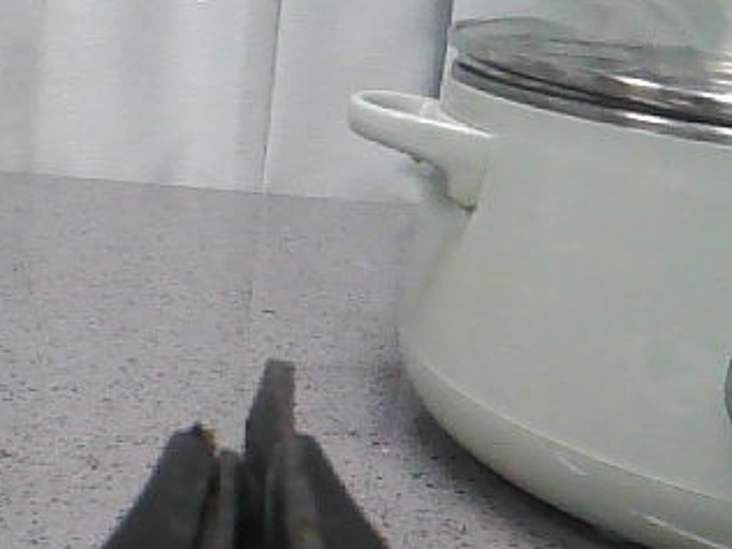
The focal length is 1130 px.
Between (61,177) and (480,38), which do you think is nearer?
(480,38)

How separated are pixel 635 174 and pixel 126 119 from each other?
506mm

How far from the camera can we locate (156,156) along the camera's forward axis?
77.2cm

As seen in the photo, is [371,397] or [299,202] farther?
[299,202]

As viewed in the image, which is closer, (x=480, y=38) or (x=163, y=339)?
(x=480, y=38)

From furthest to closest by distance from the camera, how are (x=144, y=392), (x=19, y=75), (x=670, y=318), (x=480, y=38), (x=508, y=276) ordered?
(x=19, y=75) → (x=144, y=392) → (x=480, y=38) → (x=508, y=276) → (x=670, y=318)

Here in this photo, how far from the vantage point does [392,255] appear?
66.6cm

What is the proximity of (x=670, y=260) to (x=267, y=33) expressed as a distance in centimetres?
48.4

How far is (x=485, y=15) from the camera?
30.14 inches

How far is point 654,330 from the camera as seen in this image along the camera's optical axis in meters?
0.32

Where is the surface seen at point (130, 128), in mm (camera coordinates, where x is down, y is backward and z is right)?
(-100, -763, -160)

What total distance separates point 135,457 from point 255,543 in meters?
0.28

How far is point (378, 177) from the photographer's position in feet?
2.61

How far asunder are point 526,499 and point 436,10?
45.8cm

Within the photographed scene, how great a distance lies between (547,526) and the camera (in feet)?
1.21

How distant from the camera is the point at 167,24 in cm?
74.3

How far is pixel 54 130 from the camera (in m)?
0.76

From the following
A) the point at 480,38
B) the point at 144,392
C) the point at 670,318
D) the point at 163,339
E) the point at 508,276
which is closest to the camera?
the point at 670,318

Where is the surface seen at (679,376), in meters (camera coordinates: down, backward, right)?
(0.027, -0.319, 0.084)

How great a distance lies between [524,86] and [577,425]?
10.2 centimetres

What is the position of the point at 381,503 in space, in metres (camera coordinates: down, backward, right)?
(0.074, -0.369, 0.005)

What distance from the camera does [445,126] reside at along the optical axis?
357 mm

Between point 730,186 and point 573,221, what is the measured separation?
0.04m
